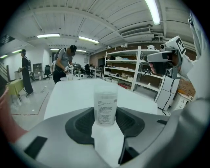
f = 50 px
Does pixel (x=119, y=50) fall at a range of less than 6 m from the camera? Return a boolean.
True

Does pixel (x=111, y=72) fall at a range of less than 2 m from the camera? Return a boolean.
False

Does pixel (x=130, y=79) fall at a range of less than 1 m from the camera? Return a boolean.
False

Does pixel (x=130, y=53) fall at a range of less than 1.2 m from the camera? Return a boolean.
False

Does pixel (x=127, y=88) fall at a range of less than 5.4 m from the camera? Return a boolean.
True

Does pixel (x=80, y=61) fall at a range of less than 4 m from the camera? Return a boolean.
False

